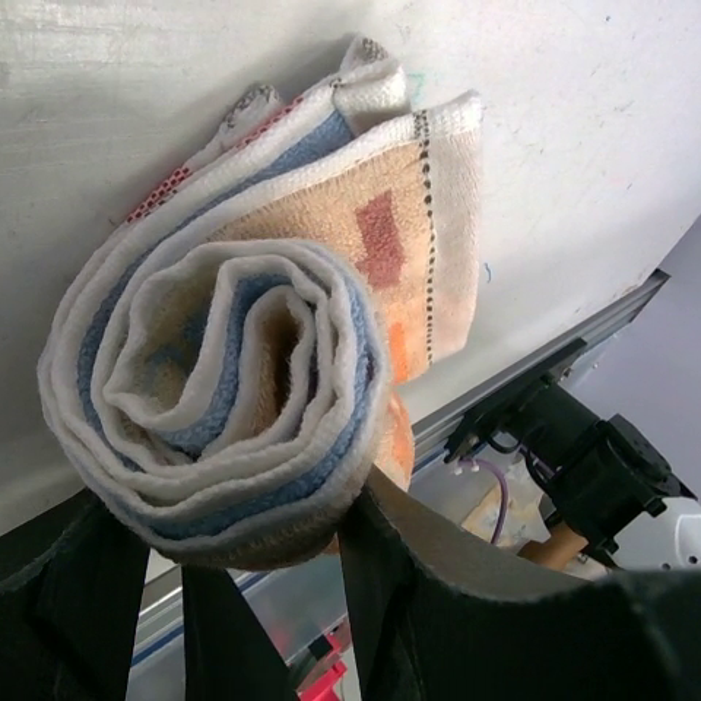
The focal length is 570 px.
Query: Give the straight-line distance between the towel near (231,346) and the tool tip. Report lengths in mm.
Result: 54
